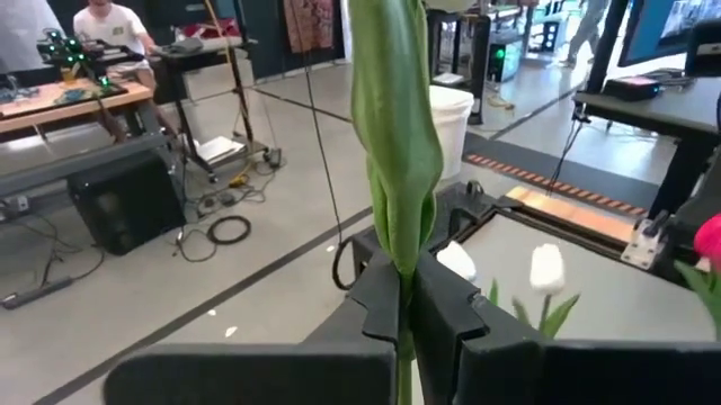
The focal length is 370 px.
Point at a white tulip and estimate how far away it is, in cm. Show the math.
Pixel: (546, 260)
Endpoints: (547, 244), (547, 295)
Apparent size = 295 − 244 = 51 px
Real size ≈ 4.6 cm
Depth = focal length × real size / apparent size = 370 × 4.6 / 51 = 33.4 cm
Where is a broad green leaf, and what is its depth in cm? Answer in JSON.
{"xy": [557, 318], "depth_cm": 33.4}
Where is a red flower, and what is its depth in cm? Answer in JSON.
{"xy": [702, 246], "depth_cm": 37.7}
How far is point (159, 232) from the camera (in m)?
2.295
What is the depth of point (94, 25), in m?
2.744
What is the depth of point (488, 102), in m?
4.025
